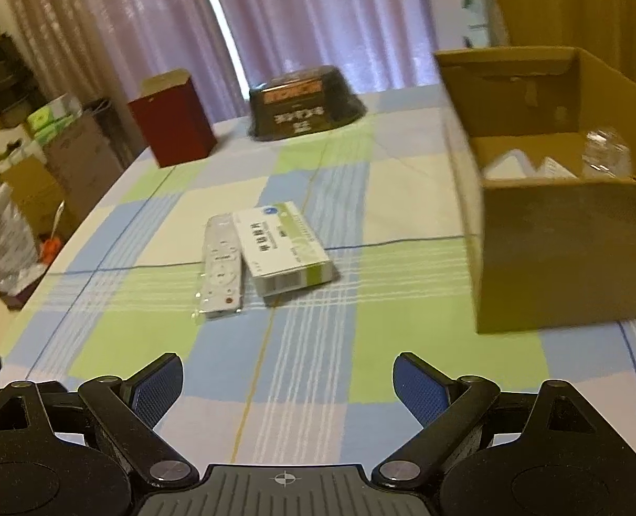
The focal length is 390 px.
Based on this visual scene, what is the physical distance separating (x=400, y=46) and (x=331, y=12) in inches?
11.60

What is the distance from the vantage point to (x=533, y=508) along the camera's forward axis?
0.044 meters

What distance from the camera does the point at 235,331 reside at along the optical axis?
339mm

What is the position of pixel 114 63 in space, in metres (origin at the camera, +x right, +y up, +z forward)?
(-0.899, 0.892, 1.449)

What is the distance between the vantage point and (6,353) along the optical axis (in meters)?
0.384

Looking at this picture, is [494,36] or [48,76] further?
[48,76]

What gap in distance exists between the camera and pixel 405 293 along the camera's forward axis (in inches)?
12.92

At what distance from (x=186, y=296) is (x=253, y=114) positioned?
1.245 ft

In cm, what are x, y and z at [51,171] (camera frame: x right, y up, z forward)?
(-85.2, 28.8, 103.6)

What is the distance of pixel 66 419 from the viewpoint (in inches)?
2.78

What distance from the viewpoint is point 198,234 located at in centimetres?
48.0

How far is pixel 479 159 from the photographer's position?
45.4cm

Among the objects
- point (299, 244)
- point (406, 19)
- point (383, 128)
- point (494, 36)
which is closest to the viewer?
point (299, 244)

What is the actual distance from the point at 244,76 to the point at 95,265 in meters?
1.277

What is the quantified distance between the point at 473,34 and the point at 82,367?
26.53 inches

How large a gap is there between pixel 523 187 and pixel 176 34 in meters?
1.640

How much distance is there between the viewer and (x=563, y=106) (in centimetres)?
43.0

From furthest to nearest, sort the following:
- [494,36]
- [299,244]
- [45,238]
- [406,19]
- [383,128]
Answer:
1. [406,19]
2. [45,238]
3. [383,128]
4. [494,36]
5. [299,244]

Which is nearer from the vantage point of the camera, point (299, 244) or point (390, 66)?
point (299, 244)

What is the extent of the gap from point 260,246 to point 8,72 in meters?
2.049

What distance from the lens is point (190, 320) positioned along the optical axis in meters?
0.363

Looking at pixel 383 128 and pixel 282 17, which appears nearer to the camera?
pixel 383 128

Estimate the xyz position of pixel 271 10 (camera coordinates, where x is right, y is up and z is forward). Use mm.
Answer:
(-163, 979, 1322)
